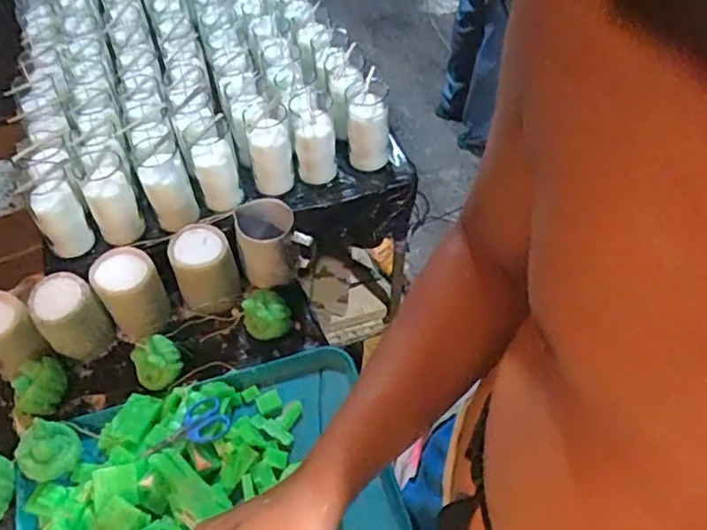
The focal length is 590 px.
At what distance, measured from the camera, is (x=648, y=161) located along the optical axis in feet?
0.784

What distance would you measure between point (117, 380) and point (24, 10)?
2.325ft

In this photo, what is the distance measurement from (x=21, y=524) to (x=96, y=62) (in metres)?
0.717

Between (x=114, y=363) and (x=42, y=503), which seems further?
(x=114, y=363)

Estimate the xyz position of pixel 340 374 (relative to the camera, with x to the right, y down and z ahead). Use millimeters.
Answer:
(-18, 147, 795)

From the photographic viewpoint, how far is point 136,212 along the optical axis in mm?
848

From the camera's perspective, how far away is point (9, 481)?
0.681 m

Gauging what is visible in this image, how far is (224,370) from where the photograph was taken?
80.8cm

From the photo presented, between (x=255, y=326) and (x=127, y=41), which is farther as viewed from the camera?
(x=127, y=41)

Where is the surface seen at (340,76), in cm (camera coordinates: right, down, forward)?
(-2.2, -29.7, 93.7)

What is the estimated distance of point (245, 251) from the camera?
808mm

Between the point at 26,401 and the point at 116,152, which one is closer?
the point at 26,401

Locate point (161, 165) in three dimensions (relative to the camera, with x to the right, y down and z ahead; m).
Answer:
(-0.264, -0.136, 0.805)

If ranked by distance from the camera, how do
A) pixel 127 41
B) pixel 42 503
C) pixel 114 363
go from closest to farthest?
pixel 42 503
pixel 114 363
pixel 127 41

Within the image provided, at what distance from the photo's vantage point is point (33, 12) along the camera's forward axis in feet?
3.408

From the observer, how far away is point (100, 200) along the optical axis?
2.610 feet

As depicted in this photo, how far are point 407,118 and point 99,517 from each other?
1.985 m

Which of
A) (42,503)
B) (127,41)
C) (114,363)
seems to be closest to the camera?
(42,503)

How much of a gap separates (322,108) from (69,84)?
1.307 ft

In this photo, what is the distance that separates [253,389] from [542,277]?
54.9 cm

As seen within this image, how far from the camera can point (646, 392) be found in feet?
0.880

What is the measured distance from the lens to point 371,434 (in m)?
0.427

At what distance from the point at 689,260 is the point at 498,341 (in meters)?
0.232
